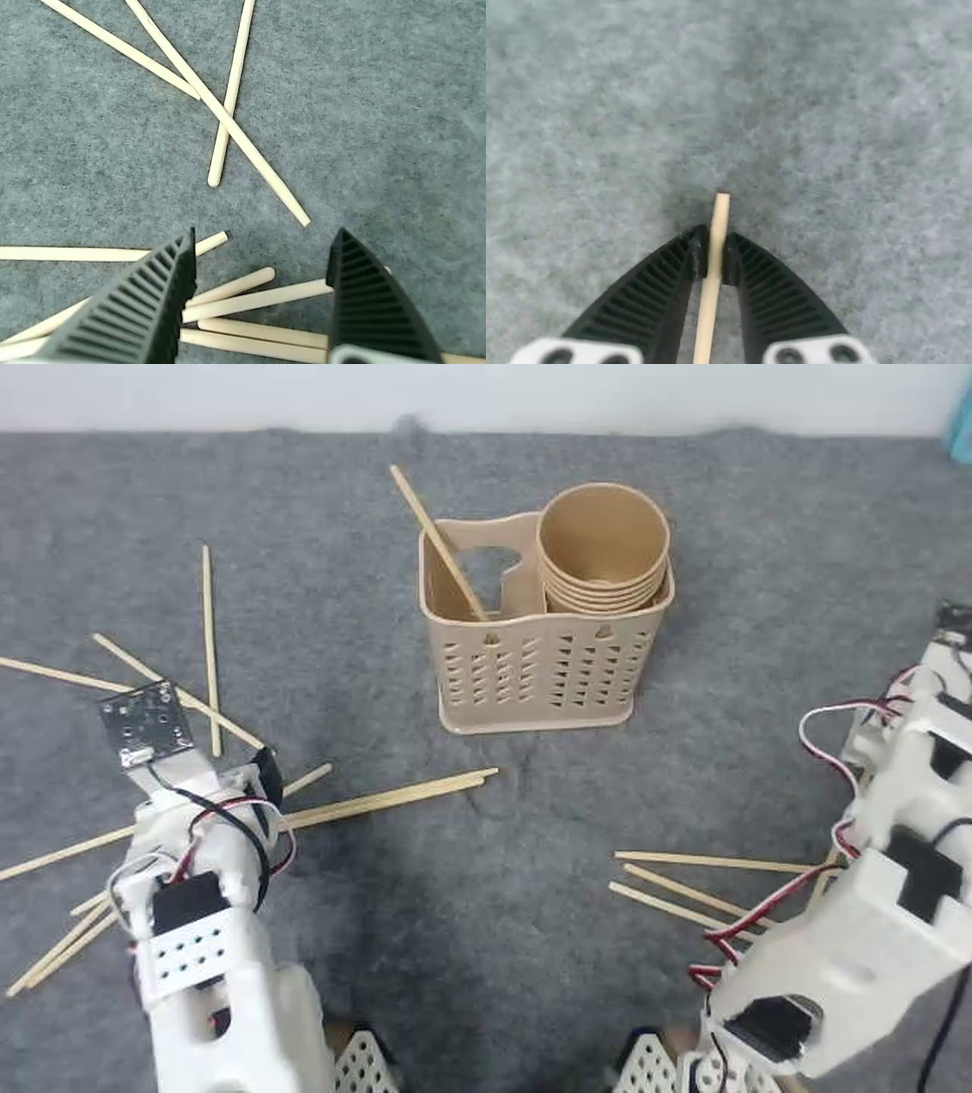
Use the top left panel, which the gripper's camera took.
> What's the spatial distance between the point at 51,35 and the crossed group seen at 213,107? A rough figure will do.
~96 mm
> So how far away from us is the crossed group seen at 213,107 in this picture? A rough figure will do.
~191 mm
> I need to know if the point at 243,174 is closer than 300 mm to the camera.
yes
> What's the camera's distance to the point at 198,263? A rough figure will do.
~168 mm
